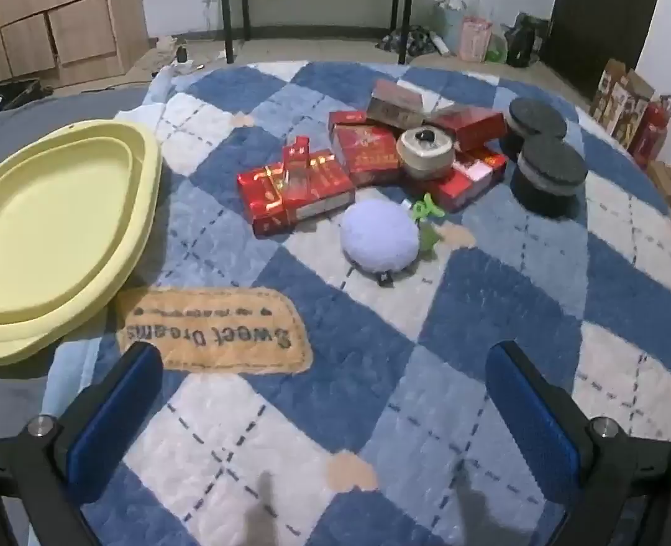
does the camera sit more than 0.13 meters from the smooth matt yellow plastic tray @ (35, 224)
Yes
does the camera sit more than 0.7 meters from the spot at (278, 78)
No
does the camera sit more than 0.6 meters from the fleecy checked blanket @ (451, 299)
No
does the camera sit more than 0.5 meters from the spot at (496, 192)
No
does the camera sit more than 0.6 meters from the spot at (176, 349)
No
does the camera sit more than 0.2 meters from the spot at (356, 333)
Yes
